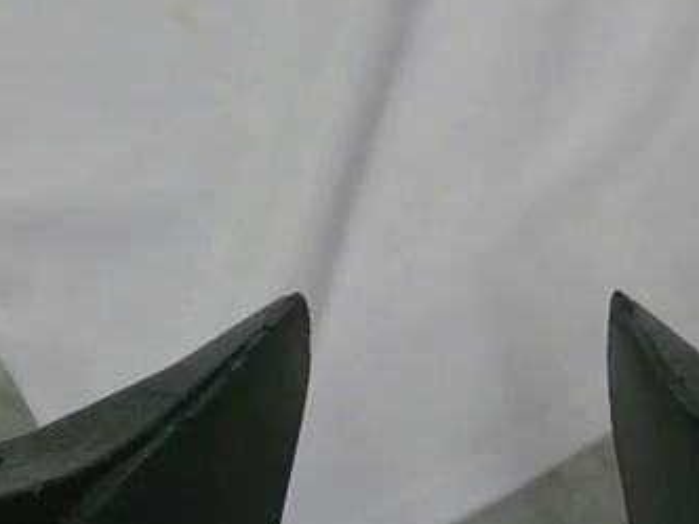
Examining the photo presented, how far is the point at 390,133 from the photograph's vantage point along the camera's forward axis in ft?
0.891

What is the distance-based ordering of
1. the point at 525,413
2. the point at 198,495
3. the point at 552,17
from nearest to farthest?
the point at 198,495 → the point at 552,17 → the point at 525,413

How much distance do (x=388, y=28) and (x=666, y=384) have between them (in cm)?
19.3

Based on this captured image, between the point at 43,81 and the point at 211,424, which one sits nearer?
the point at 211,424

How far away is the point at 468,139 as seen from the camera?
0.270 m

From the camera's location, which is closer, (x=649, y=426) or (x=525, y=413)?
(x=649, y=426)

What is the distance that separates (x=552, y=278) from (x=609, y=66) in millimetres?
74

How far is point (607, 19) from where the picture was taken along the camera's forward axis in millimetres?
261

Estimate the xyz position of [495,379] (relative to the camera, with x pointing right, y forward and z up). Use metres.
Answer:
(0.050, 0.284, -0.041)

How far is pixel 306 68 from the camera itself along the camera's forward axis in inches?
10.61

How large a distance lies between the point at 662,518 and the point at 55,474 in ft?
0.218

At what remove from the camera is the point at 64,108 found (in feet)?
0.907

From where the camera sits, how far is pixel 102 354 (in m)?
0.290

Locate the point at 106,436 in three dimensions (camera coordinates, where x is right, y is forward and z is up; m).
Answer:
(-0.024, 0.090, -0.018)

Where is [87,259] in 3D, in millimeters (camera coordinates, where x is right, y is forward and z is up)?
(-83, 284, 1)

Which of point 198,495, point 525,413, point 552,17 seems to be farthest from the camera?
point 525,413

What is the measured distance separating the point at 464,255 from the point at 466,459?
72mm

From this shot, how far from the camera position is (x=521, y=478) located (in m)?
0.289

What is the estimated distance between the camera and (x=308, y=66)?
26.9cm

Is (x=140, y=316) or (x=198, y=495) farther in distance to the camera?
(x=140, y=316)

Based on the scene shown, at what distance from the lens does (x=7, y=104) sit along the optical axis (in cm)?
27.7

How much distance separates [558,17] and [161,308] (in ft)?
0.531

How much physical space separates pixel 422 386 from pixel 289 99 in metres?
0.105
